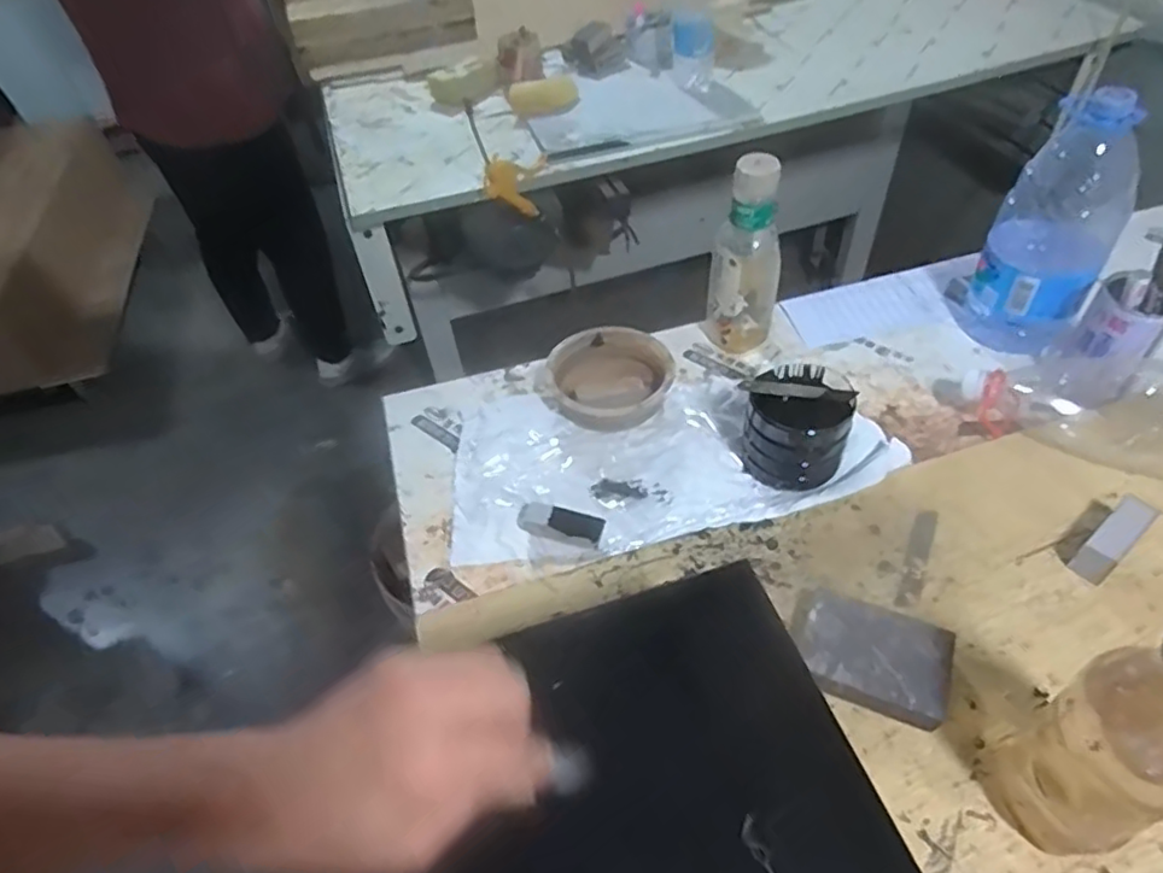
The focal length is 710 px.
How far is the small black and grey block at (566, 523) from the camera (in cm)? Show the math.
Edge pixels: (518, 514), (603, 532)
Real span ~ 7.5 cm
Span in pixels = sqrt((603 - 518)**2 + (532 - 514)**2) = 87 px
Depth = focal length * real span / span in pixels = 710 * 7.5 / 87 = 61.2 cm
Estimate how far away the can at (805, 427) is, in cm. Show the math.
Edge pixels: (798, 363), (798, 491)
Real span ~ 11.5 cm
Span in pixels = 491 - 363 = 128 px
Depth = focal length * real span / span in pixels = 710 * 11.5 / 128 = 63.8 cm
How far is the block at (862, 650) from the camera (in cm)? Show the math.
Edge pixels: (789, 630), (950, 683)
Real span ~ 12.1 cm
Span in pixels = sqrt((950 - 789)**2 + (683 - 630)**2) = 169 px
Depth = focal length * real span / span in pixels = 710 * 12.1 / 169 = 50.8 cm
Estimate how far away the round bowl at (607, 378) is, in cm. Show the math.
Edge pixels: (539, 378), (674, 378)
Real span ~ 13.8 cm
Span in pixels = 674 - 539 = 135 px
Depth = focal length * real span / span in pixels = 710 * 13.8 / 135 = 72.6 cm
